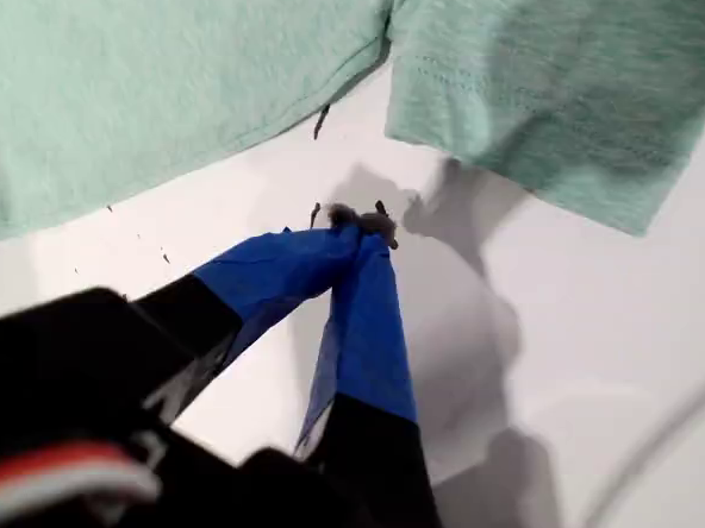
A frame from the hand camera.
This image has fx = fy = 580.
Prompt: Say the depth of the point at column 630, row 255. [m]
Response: The point at column 630, row 255 sits about 0.145 metres away.

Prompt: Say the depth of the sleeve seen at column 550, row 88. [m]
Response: The sleeve seen at column 550, row 88 sits about 0.147 metres away.

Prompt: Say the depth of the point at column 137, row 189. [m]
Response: The point at column 137, row 189 sits about 0.225 metres away.

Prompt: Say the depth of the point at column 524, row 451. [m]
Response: The point at column 524, row 451 sits about 0.166 metres away.

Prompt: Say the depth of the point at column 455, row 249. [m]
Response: The point at column 455, row 249 sits about 0.164 metres away.

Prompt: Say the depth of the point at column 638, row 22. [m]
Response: The point at column 638, row 22 sits about 0.136 metres away.

